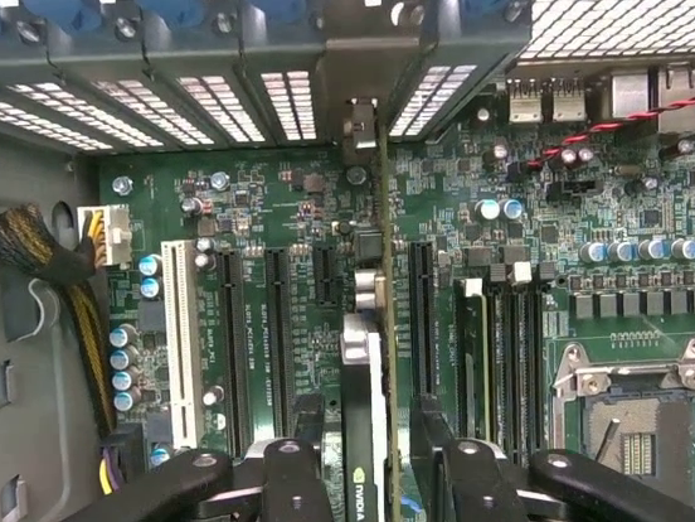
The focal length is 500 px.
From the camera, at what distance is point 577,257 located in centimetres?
21.9

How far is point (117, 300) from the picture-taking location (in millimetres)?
212

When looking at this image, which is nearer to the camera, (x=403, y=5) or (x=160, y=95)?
(x=403, y=5)

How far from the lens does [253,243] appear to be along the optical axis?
0.214m

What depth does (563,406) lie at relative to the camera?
0.221 metres

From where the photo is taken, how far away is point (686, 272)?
220 millimetres

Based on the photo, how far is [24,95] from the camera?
12.3 cm

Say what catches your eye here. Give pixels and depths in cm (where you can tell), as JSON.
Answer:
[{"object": "gpu", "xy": [369, 443]}, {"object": "motherboard", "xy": [253, 201], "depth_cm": 21.3}]

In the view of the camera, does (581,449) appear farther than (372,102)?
Yes

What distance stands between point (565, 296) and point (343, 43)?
0.536ft

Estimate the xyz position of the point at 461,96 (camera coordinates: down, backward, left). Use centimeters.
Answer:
(-4.9, -14.9, -3.4)

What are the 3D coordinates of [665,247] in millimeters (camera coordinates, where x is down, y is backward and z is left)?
(-6, -218, -140)

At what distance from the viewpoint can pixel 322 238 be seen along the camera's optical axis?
21.5 cm

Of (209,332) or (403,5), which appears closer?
(403,5)

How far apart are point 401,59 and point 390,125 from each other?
6.5 centimetres

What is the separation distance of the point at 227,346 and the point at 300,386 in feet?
0.119

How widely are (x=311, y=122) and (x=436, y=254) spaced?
0.082 m

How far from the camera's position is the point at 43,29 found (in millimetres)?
101
